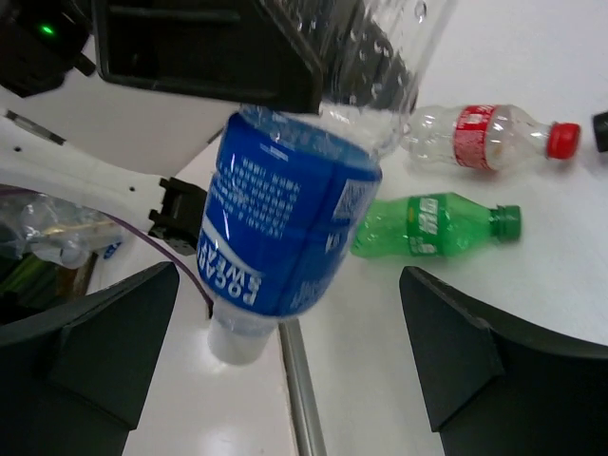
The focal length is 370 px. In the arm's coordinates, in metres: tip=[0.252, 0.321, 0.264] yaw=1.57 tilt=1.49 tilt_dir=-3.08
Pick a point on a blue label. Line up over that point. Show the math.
Blue label: at (285, 223)
Spot straight below the gripper: (297, 280)
Offset right in the picture ≈ 0.010 m, ignoring height (the point only appears left of the landing spot because of the viewpoint)
Offset up in the picture ≈ 0.013 m
Picture right, in the arm's axes = (cos(yaw), sin(yaw)) = (cos(1.57), sin(1.57)) = (0.001, 1.000)
Picture up, in the arm's axes = (-sin(yaw), cos(yaw)) = (-1.000, 0.001)
Move = offset right × picture right + offset up × picture up = 0.010 × (0.001, 1.000) + 0.013 × (-1.000, 0.001) = (-0.013, 0.010) m
Target = tip + move = (0.252, 0.321) + (-0.013, 0.010) = (0.239, 0.331) m
Distance to move = √((-0.013)² + 0.010²) = 0.016 m
Lined up already (within 0.02 m)? 0.016 < 0.02, so yes
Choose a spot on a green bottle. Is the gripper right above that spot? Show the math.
Green bottle: at (433, 223)
Spot straight below the gripper: (297, 280)
Offset right in the picture ≈ 0.013 m
Offset up in the picture ≈ 0.125 m
Picture right, in the arm's axes = (cos(yaw), sin(yaw)) = (cos(1.57), sin(1.57)) = (0.001, 1.000)
Picture up, in the arm's axes = (-sin(yaw), cos(yaw)) = (-1.000, 0.001)
Move = offset right × picture right + offset up × picture up = 0.013 × (0.001, 1.000) + 0.125 × (-1.000, 0.001) = (-0.125, 0.013) m
Target = tip + move = (0.252, 0.321) + (-0.125, 0.013) = (0.127, 0.334) m
Distance to move = √((-0.125)² + 0.013²) = 0.126 m
Lined up (within 0.02 m)? 0.126 ≥ 0.02, so no
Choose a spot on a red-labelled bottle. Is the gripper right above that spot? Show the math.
Red-labelled bottle: at (484, 132)
Spot straight below the gripper: (297, 280)
Offset right in the picture ≈ 0.078 m
Offset up in the picture ≈ 0.195 m
Picture right, in the arm's axes = (cos(yaw), sin(yaw)) = (cos(1.57), sin(1.57)) = (0.001, 1.000)
Picture up, in the arm's axes = (-sin(yaw), cos(yaw)) = (-1.000, 0.001)
Move = offset right × picture right + offset up × picture up = 0.078 × (0.001, 1.000) + 0.195 × (-1.000, 0.001) = (-0.195, 0.078) m
Target = tip + move = (0.252, 0.321) + (-0.195, 0.078) = (0.057, 0.399) m
Distance to move = √((-0.195)² + 0.078²) = 0.210 m
Lined up (within 0.02 m)? 0.210 ≥ 0.02, so no
